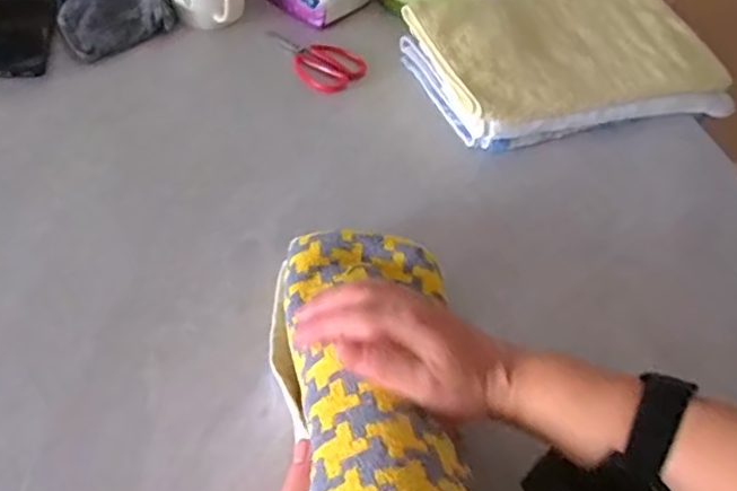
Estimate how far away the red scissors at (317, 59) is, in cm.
71.0
